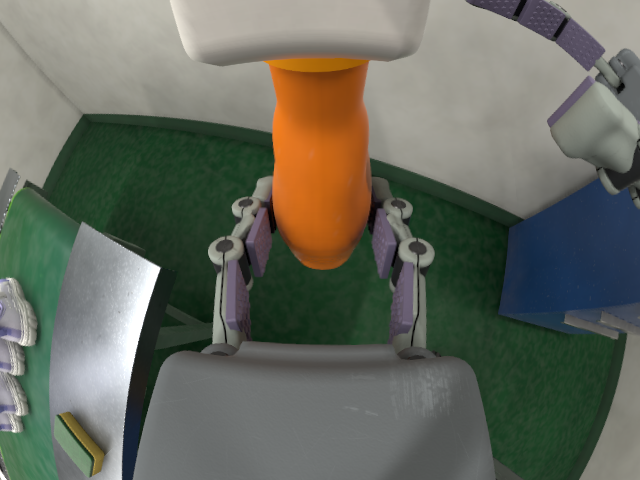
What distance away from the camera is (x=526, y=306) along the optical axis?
784 mm

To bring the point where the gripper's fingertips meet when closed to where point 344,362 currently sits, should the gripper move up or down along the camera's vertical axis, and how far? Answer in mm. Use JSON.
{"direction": "down", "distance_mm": 45}

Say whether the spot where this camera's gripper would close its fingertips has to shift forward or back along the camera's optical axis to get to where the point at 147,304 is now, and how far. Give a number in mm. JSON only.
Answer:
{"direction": "forward", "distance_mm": 95}

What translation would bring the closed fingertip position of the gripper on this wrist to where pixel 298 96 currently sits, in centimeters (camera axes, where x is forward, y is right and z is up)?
(-8.2, -0.7, 1.8)

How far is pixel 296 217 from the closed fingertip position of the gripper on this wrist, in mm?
39

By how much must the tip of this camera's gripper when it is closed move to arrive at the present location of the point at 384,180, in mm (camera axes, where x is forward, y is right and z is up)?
(1, 36, 16)

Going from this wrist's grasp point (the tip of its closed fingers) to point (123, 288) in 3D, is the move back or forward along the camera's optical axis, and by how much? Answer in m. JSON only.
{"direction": "forward", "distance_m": 0.100}

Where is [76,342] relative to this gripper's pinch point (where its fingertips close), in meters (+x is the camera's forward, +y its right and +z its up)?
(0.078, -0.348, -0.164)

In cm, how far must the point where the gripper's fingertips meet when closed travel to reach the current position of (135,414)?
36.4

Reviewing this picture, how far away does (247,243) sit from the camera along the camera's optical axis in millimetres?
101

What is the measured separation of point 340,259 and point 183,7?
144mm

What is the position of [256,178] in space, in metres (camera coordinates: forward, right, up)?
(1.169, -0.307, 0.297)

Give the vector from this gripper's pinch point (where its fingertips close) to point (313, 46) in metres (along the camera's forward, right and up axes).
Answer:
(-0.121, -0.002, -0.001)

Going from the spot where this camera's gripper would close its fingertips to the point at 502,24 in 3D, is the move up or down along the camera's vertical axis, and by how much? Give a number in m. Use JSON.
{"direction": "up", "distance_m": 0.470}

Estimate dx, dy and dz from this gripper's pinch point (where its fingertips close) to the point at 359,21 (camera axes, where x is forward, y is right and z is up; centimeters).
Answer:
(-12.4, 0.2, 0.0)

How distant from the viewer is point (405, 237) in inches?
4.07

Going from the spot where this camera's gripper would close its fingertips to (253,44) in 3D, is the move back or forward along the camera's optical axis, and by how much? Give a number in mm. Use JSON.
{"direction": "back", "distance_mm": 122}

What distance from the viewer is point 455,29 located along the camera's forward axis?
1.273 feet
